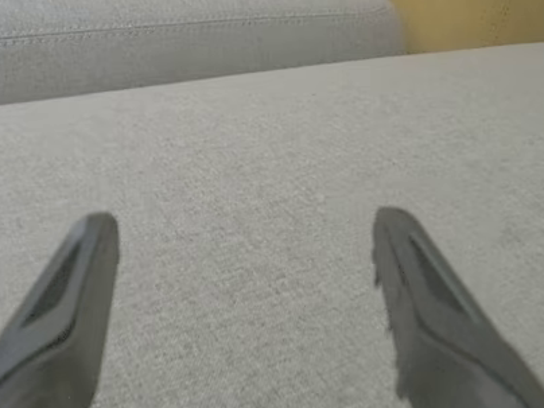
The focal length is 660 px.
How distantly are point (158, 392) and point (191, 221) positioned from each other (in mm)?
78

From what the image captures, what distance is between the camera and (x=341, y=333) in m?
0.208

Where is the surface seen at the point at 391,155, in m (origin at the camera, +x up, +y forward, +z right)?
(0.023, 0.310, 0.055)

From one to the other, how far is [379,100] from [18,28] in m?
0.284

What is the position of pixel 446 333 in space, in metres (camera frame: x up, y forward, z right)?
(-0.016, 0.082, 0.021)

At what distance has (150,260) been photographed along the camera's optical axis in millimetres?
222

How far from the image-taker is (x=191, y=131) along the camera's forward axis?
308 mm

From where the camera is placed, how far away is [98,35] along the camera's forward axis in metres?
0.511

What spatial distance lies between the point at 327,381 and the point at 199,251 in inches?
2.59

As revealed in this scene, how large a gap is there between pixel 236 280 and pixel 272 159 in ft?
0.279

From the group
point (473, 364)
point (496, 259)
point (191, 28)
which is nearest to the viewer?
point (473, 364)

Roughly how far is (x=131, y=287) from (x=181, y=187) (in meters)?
0.062

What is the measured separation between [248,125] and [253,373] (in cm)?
15.6

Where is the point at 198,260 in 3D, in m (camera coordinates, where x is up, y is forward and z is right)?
(-0.019, 0.225, -0.025)

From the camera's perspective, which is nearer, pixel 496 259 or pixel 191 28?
pixel 496 259

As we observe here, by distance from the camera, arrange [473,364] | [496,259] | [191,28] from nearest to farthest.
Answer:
[473,364] → [496,259] → [191,28]

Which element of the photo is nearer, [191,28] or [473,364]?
[473,364]

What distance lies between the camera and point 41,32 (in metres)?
0.489

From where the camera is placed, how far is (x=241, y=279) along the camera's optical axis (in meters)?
0.220

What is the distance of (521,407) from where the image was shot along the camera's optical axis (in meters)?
0.071

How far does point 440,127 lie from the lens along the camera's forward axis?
13.70 inches

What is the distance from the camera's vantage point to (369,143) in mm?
318
